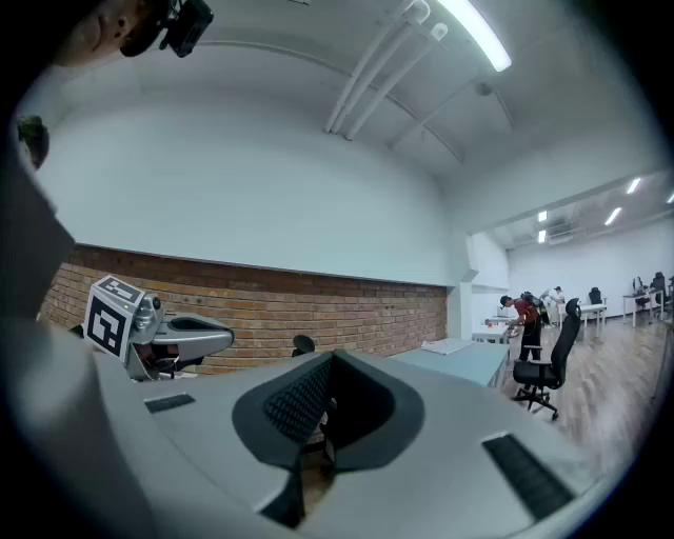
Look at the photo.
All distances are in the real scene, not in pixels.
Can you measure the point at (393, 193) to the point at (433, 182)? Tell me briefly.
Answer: roughly 3.6 ft
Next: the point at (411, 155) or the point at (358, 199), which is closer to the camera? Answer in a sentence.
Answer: Pretty sure it's the point at (358, 199).
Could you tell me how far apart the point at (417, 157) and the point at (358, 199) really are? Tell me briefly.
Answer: Estimated: 4.6 ft.
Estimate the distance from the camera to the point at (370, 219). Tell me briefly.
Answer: Approximately 3.9 ft.
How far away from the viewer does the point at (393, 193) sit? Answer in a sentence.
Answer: That's 4.6 ft.
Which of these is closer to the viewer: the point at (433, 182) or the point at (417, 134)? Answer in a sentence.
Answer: The point at (417, 134) is in front.
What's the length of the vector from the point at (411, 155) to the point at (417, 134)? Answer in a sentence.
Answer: My estimate is 1.0 ft.
